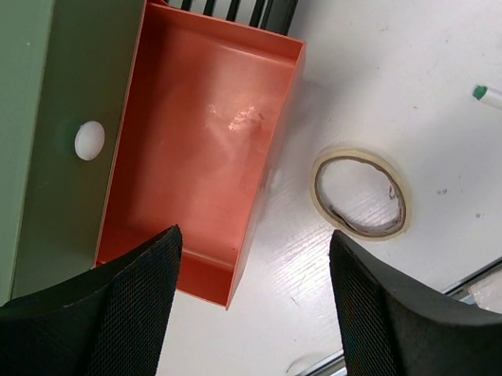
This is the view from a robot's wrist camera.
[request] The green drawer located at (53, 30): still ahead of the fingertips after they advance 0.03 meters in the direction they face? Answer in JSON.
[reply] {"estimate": true}
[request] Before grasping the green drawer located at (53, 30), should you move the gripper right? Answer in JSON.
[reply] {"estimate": false}
